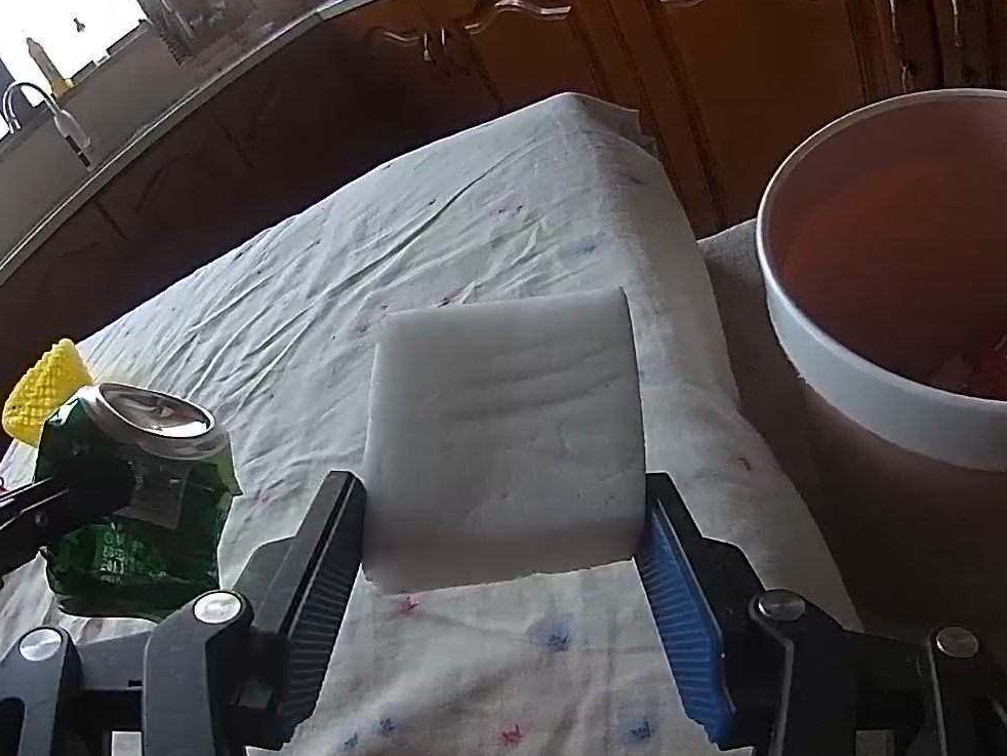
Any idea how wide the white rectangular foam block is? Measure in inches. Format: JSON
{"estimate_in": 2.1}
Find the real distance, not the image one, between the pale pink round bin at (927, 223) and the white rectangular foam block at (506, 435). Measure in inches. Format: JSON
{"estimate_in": 11.4}
